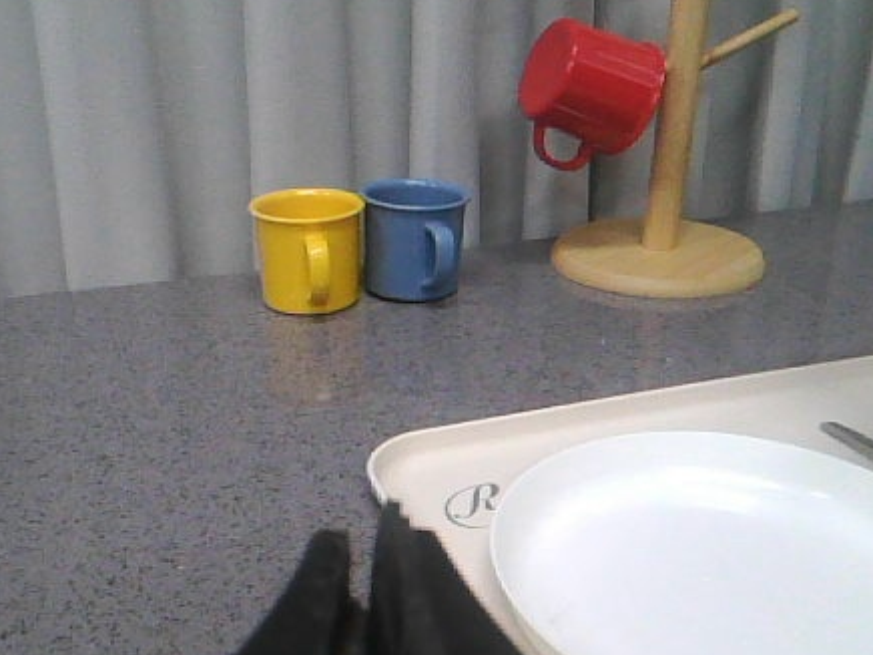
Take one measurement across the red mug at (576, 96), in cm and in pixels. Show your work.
Actual span: about 8.7 cm
Edges: (522, 80), (649, 119)
Span in pixels = sqrt((649 - 522)^2 + (119 - 80)^2) = 133 px
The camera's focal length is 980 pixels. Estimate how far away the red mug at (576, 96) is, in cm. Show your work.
Depth = focal length * actual span / span in pixels = 980 * 8.7 / 133 = 64.1 cm
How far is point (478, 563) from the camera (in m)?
0.40
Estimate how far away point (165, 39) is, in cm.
65.7
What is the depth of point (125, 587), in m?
0.39
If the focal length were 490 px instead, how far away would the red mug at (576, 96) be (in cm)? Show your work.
Depth = focal length * actual span / span in pixels = 490 * 8.7 / 133 = 32.1 cm
